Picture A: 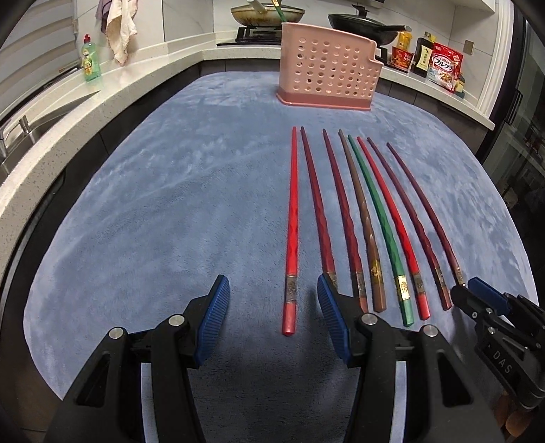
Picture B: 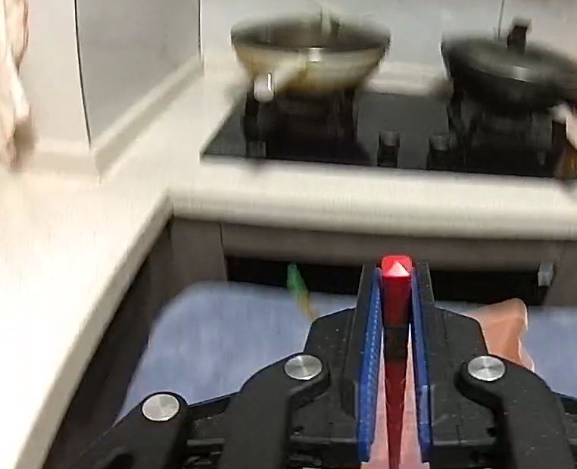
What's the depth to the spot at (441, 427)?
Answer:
6.9 centimetres
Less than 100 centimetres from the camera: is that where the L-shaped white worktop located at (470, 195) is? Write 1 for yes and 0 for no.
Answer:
1
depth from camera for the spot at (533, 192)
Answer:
71.1 centimetres
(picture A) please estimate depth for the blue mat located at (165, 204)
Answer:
17.5 centimetres
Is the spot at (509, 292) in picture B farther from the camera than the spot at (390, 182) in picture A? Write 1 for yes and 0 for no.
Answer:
1
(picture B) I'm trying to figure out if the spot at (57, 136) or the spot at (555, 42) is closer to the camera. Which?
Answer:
The spot at (57, 136)
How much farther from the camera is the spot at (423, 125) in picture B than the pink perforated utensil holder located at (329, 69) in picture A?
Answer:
66.7 centimetres
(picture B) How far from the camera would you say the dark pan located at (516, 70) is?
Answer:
71.3 centimetres
